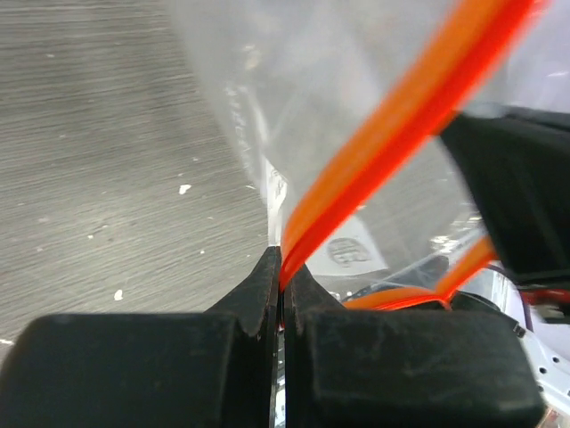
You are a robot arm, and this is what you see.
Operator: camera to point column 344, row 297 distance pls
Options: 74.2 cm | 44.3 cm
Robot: 44.3 cm
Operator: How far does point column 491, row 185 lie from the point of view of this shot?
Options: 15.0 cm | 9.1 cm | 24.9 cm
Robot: 15.0 cm
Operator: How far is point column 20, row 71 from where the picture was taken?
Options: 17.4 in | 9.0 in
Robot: 9.0 in
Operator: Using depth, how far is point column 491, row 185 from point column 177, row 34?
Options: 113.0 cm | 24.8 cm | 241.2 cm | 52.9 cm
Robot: 24.8 cm
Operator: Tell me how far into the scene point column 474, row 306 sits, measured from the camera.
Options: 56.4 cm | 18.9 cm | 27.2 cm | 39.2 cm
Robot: 39.2 cm
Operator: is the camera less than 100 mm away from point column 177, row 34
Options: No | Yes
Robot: No
